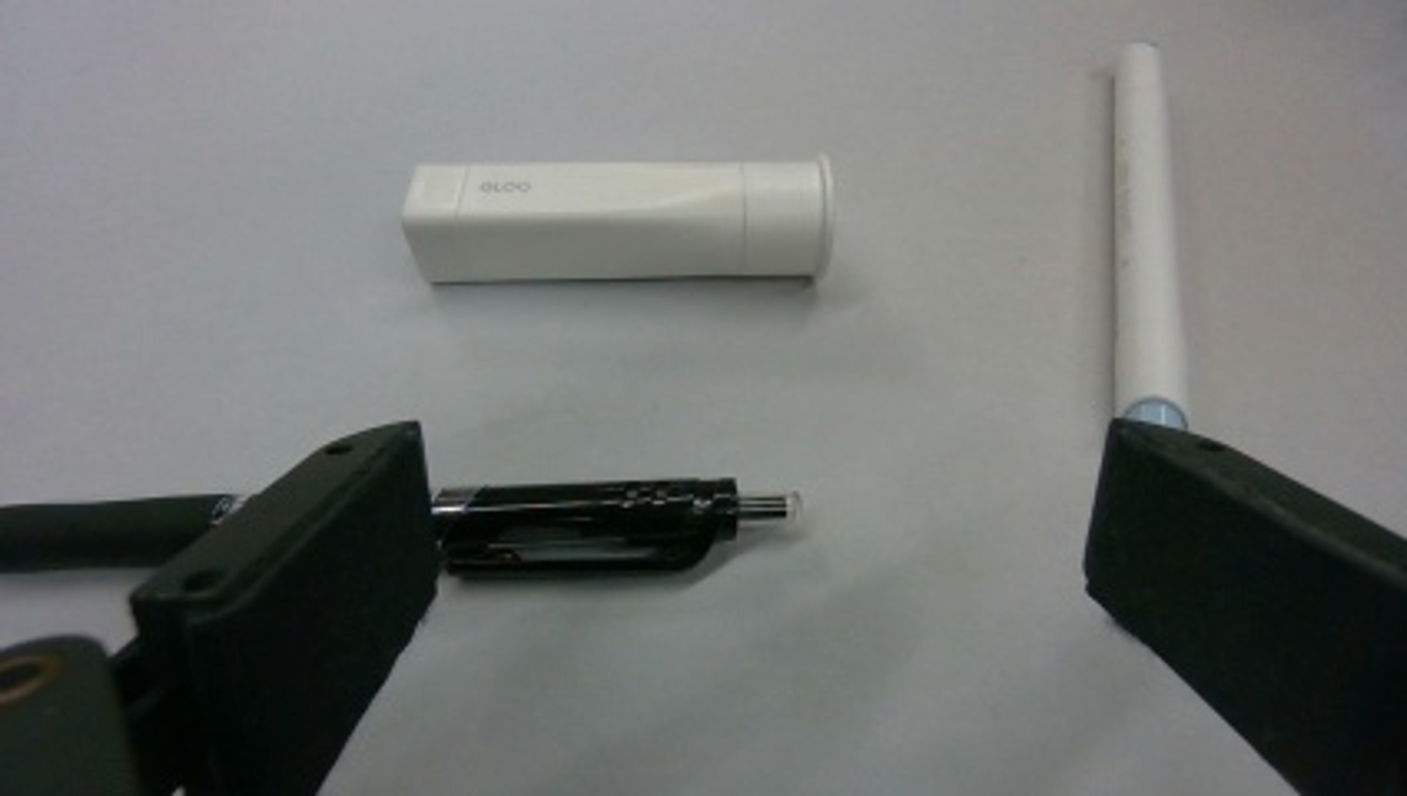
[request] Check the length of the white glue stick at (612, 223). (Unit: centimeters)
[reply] Around 8.9 cm
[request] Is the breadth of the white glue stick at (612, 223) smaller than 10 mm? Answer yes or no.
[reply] No
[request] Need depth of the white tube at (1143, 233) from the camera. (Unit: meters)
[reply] Around 0.174 m
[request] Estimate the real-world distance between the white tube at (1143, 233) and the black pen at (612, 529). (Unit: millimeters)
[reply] Around 147 mm
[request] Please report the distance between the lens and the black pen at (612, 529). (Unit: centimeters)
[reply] Around 12.2 cm
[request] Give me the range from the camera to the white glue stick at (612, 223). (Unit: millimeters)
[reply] Around 150 mm
